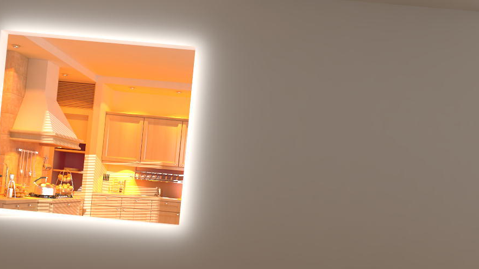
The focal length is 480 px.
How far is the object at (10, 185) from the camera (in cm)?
532.6
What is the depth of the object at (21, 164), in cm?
601.8
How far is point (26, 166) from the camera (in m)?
6.170
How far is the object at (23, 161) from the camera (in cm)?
607.7
